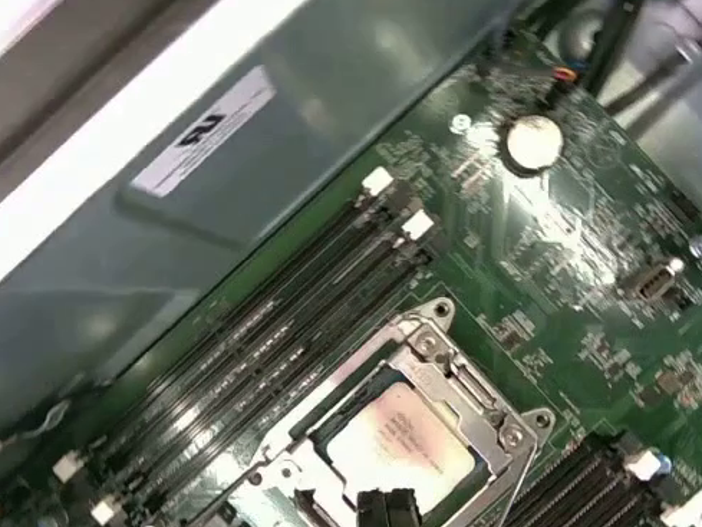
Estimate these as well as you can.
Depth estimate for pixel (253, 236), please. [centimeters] Its depth is about 19.9 cm.
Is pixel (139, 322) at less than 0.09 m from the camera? No.
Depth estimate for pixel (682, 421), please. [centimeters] The camera is 20.9 cm from pixel (682, 421).
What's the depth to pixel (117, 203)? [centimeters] That's 9.9 cm.
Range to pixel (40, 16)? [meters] About 0.064 m from the camera.
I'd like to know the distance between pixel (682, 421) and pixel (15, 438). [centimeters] Approximately 23.4 cm.
